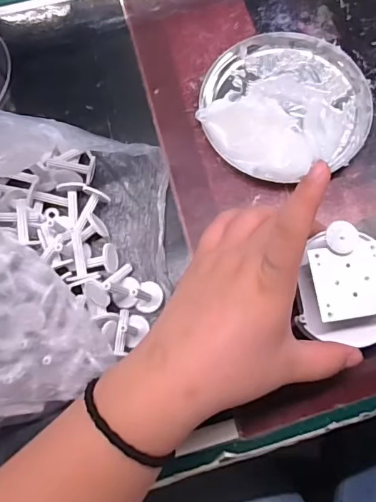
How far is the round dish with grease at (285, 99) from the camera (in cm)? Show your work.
Edges: (196, 112), (373, 112)
True size ~ 13.5 cm
Apparent size = 373 - 196 = 177 px
Focal length ~ 460 px
Distance from the camera = focal length * true size / apparent size = 460 * 13.5 / 177 = 35.1 cm
